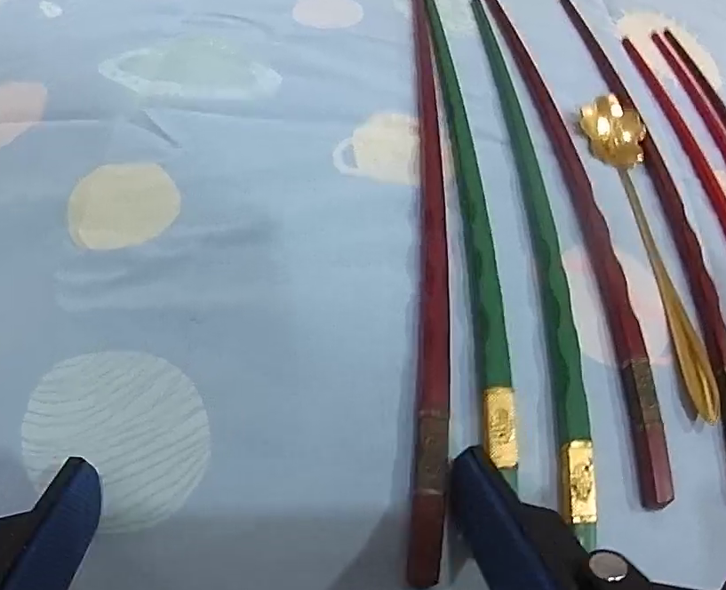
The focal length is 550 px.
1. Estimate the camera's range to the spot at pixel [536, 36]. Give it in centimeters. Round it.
Around 22 centimeters
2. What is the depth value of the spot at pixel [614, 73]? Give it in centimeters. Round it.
Around 20 centimeters
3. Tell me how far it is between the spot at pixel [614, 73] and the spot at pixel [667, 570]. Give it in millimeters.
Around 189 millimeters
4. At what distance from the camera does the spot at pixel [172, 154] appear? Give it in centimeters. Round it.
Around 16 centimeters
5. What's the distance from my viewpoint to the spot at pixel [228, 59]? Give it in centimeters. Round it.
Around 19 centimeters
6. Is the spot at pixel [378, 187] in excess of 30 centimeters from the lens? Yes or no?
No
